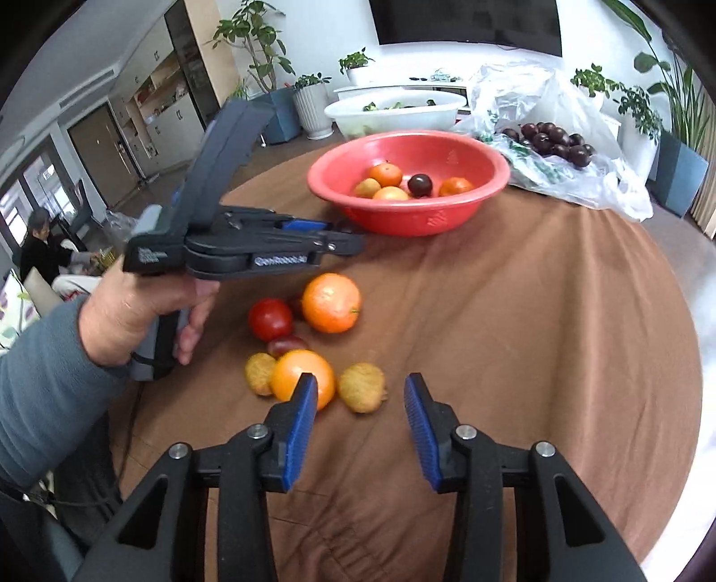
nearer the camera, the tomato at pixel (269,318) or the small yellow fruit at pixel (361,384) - The small yellow fruit.
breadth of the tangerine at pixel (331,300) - 38 mm.
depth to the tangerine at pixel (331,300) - 168 mm.
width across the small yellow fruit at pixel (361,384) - 25 mm.
